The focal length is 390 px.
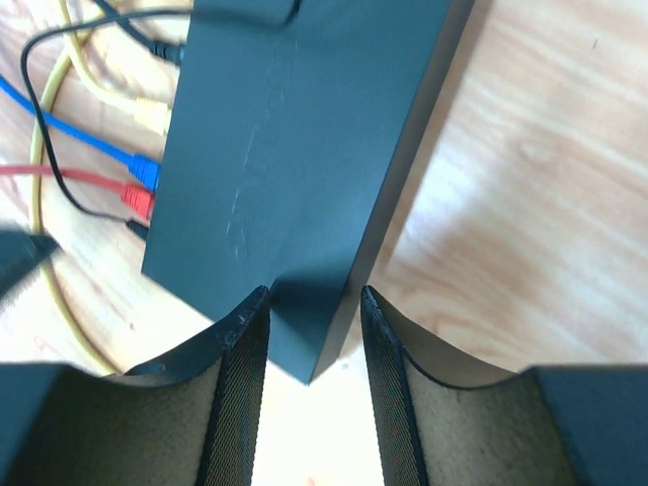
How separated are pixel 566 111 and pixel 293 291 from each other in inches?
4.19

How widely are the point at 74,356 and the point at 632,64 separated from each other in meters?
0.331

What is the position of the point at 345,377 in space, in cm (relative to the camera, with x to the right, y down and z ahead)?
(1.1, 5.8, 16.8)

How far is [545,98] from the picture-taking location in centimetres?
12.1

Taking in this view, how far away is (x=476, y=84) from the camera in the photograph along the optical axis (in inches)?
5.12

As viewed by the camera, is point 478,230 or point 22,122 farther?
point 22,122

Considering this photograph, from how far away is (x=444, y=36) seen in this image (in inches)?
4.57

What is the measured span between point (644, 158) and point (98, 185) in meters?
0.257

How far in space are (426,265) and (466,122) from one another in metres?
0.052

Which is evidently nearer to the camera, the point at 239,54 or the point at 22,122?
the point at 239,54

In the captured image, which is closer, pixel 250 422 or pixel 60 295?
pixel 250 422

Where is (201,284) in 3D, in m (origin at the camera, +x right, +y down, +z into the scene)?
(-0.050, 0.018, 0.166)

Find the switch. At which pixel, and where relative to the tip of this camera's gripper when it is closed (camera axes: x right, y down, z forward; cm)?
[294,152], offset (-0.8, -5.1, -1.2)

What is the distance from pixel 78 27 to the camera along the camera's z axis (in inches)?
8.42

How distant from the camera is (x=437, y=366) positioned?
76mm

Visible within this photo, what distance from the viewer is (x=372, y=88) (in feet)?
0.399

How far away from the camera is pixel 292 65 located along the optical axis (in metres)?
0.134

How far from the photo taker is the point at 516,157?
0.417 feet
